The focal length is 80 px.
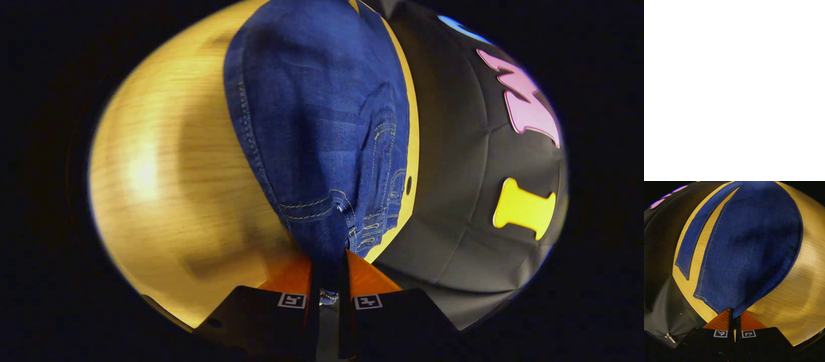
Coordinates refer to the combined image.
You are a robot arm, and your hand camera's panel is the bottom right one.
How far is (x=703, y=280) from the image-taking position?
0.649 ft

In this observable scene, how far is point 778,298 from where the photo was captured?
0.312 ft

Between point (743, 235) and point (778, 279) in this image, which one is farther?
point (743, 235)

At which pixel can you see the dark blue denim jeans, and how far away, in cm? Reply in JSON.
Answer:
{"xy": [748, 256], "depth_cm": 12.3}

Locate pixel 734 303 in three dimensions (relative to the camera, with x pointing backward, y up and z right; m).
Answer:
(-0.135, -0.066, 0.000)

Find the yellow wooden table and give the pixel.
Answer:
(816,281)

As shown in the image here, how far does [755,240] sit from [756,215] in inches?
2.45

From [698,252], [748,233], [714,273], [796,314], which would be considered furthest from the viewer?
[698,252]

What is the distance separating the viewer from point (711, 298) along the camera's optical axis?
17.5 centimetres

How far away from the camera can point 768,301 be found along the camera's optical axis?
10.3 centimetres

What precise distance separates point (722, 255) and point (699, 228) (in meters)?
0.194

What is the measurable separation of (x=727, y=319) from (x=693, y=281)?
20.0 centimetres

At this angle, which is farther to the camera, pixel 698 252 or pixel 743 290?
pixel 698 252

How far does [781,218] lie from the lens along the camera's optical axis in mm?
84

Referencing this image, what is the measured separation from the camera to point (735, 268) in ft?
0.451

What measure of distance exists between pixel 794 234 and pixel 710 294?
21.0cm

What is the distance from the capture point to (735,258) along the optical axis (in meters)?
0.138

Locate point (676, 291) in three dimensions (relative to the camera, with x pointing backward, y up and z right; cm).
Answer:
(-42.2, -15.1, -39.0)

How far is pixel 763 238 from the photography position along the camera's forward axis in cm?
10.7
